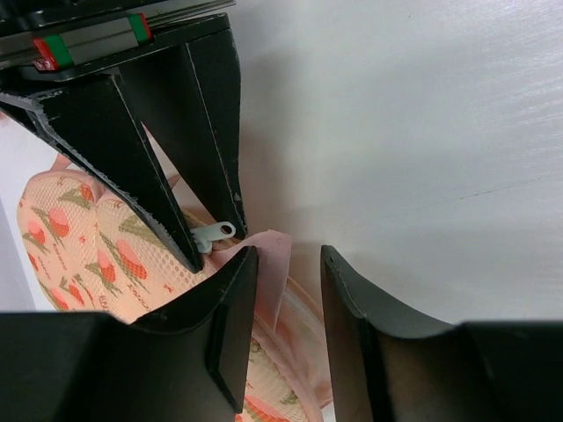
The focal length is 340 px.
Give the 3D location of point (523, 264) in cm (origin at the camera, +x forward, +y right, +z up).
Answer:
(13.2, 9.2, -2.0)

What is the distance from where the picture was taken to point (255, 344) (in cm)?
14.3

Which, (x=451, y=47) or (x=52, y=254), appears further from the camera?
(x=52, y=254)

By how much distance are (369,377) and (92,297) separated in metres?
0.23

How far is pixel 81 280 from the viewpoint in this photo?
25.0 cm

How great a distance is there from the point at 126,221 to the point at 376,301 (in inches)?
4.74

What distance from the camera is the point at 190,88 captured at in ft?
0.39

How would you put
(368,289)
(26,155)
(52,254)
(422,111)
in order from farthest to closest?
(26,155) > (52,254) > (422,111) > (368,289)

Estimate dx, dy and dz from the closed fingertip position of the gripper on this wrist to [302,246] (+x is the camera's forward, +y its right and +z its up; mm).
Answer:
(41, 8, 0)

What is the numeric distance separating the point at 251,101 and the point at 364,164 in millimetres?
73

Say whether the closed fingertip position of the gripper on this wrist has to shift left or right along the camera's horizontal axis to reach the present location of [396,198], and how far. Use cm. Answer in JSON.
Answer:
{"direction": "right", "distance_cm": 4.9}

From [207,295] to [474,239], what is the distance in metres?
0.11

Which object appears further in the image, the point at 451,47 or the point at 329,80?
the point at 329,80

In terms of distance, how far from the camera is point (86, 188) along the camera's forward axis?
227mm

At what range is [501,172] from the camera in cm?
12.9

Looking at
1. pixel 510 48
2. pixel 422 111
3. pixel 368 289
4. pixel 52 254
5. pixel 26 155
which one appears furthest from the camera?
pixel 26 155

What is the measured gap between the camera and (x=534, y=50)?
116mm

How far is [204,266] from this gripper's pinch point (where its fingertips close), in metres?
0.04

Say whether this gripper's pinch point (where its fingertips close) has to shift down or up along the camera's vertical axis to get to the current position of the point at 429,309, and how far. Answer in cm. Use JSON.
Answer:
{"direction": "down", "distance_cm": 2.6}

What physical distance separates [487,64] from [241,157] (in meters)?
0.13

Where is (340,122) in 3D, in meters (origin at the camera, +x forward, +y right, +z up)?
(0.161, 0.026, 0.042)

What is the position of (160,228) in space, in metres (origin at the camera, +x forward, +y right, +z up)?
(0.123, -0.045, -0.006)

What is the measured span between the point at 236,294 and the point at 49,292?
31.0 centimetres

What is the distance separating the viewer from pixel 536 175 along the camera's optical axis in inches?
4.87

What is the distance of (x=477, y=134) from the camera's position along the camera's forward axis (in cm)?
13.1

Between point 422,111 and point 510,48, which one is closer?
point 510,48

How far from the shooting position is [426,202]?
148mm
